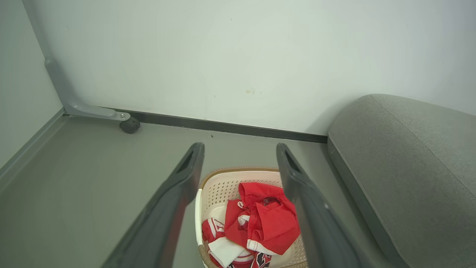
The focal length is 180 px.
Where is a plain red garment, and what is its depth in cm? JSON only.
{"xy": [270, 233], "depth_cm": 38.4}
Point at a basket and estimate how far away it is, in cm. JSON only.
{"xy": [218, 184], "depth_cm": 47.3}
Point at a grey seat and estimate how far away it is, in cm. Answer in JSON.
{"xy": [402, 146], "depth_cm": 46.6}
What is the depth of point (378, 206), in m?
0.50
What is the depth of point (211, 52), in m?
0.54
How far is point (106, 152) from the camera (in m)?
0.57
